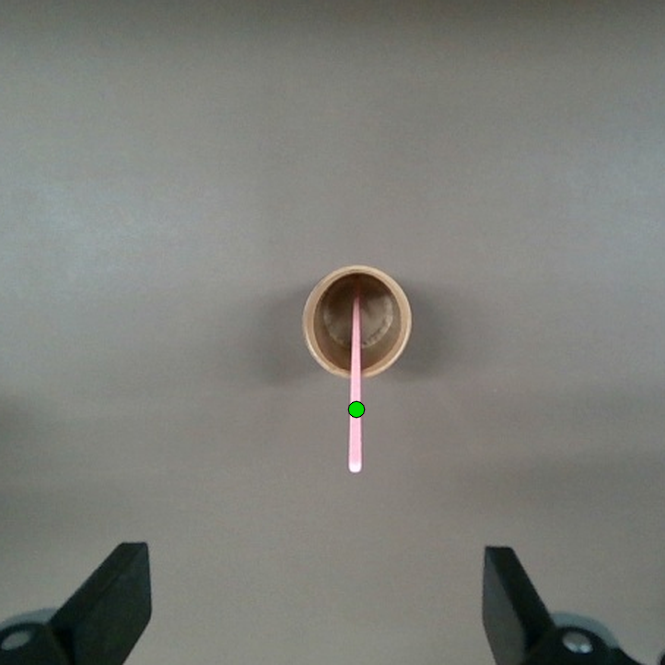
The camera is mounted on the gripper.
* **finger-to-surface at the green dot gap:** 9.1 in
